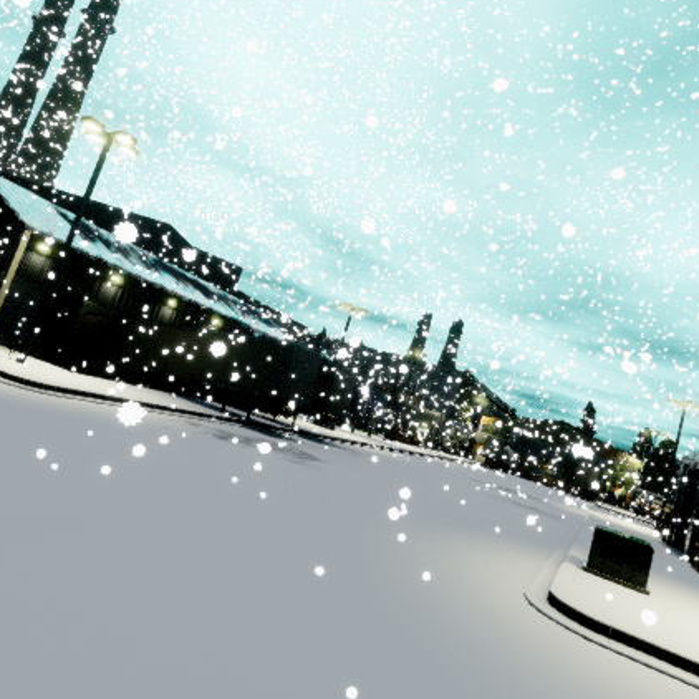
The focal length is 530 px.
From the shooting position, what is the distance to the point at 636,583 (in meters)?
12.6

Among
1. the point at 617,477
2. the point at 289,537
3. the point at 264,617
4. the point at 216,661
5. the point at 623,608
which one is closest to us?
the point at 216,661

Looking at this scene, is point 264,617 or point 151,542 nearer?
point 264,617

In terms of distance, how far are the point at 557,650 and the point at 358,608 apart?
304cm

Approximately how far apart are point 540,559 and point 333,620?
10276mm

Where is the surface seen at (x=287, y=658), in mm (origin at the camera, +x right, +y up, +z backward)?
(-563, -2835, -4978)

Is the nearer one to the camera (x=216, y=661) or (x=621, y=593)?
(x=216, y=661)

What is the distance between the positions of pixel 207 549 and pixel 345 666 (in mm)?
2845

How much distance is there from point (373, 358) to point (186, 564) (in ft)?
203

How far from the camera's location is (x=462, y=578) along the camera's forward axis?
32.3 ft

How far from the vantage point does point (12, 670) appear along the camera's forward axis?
3.72m

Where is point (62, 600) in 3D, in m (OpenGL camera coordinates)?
(-2.53, -2.21, -4.81)

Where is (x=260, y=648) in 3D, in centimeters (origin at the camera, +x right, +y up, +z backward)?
(-81, -276, -502)

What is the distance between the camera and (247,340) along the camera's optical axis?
26780 millimetres

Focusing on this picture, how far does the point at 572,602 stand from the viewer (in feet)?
30.7

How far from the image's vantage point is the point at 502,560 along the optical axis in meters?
12.7

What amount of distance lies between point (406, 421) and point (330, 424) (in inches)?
1275

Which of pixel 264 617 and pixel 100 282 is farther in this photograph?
pixel 100 282

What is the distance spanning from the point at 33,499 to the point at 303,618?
3.96 m

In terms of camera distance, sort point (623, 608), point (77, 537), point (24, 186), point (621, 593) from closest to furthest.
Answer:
point (77, 537)
point (623, 608)
point (621, 593)
point (24, 186)

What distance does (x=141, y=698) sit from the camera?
12.6ft

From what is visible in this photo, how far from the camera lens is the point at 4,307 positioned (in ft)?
94.9

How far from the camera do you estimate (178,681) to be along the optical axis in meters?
4.15
